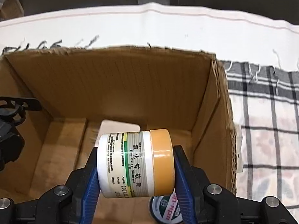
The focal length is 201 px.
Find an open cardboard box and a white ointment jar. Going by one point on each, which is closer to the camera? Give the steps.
Open cardboard box: at (107, 69), depth: about 18.7 cm
White ointment jar: at (133, 163), depth: about 9.5 cm
Compare the depths: 9.5 < 18.7
Closer to the camera: white ointment jar
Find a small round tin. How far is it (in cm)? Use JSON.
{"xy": [166, 211], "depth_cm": 19.6}
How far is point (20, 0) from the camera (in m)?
1.349
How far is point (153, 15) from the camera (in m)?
0.436
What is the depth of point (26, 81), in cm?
22.6
